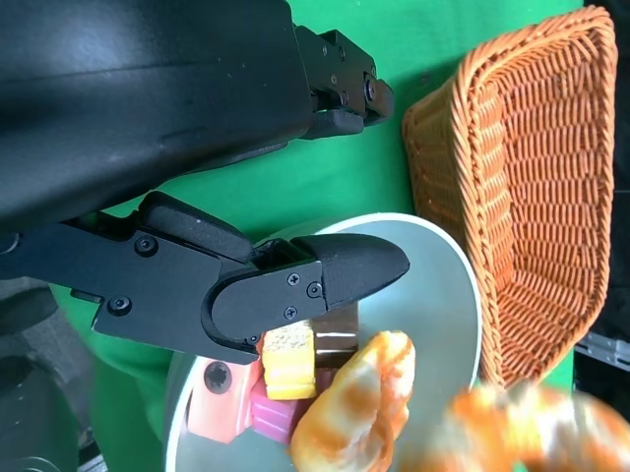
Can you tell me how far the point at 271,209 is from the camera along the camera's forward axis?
0.258 metres

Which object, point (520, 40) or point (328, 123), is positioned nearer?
point (328, 123)

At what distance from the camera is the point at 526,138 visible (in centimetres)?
35.8

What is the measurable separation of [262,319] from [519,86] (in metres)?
0.343

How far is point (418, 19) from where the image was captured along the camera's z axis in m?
0.295

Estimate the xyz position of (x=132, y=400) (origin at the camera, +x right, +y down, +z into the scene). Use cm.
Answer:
(-11.6, 10.1, 23.5)

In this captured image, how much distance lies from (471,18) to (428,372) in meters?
0.292

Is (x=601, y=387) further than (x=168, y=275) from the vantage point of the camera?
Yes

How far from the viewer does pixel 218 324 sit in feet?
0.314

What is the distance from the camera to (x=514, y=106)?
352mm

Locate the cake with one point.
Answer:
[289, 359]

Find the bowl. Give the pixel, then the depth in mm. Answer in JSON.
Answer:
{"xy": [447, 271], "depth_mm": 242}

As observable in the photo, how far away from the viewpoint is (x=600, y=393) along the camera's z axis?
3.948 ft

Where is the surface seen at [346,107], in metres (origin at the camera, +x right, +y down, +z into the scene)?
(0.008, -0.043, 0.128)

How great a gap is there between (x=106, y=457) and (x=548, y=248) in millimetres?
417

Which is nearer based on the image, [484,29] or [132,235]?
[132,235]

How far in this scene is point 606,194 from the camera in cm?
33.8

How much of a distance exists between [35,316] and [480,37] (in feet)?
2.866

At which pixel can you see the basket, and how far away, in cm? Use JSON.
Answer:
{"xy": [531, 178], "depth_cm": 37.1}

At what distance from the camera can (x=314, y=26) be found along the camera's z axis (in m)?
0.249

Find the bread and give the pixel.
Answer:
(353,419)
